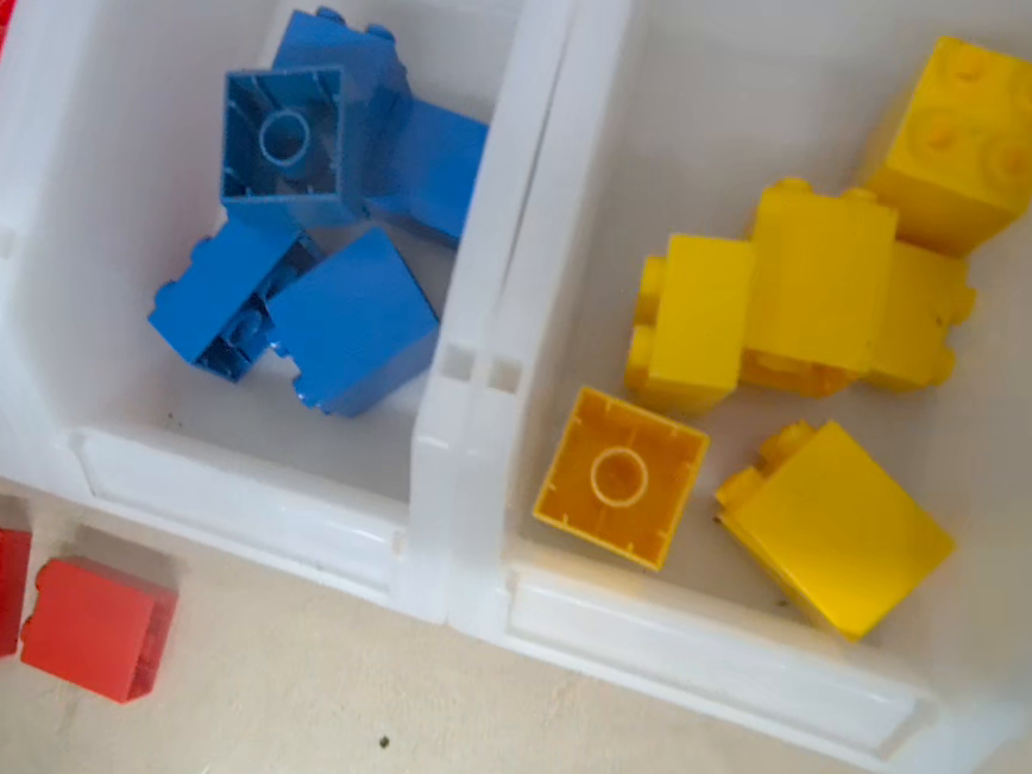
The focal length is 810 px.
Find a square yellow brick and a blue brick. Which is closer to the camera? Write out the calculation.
Square yellow brick: pixel (831, 526), depth: about 18.9 cm
Blue brick: pixel (356, 327), depth: about 21.6 cm
Comparison: 18.9 < 21.6
Closer: square yellow brick
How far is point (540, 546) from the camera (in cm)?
19.9
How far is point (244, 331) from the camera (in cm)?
24.1
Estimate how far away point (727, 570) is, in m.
0.223
